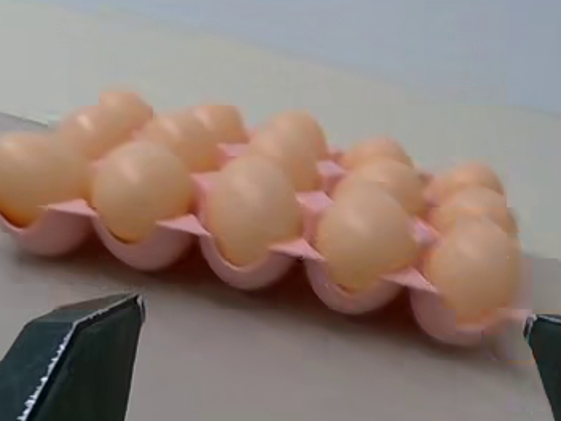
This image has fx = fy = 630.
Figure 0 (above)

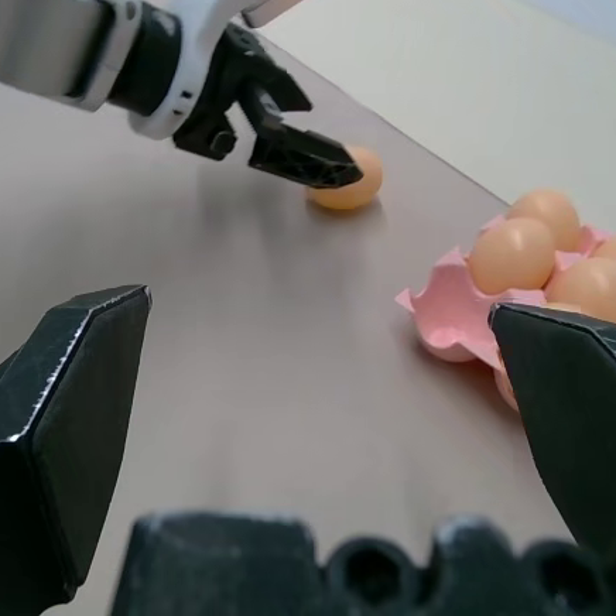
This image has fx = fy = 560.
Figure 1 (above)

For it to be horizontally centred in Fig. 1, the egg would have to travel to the left.
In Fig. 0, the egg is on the left.
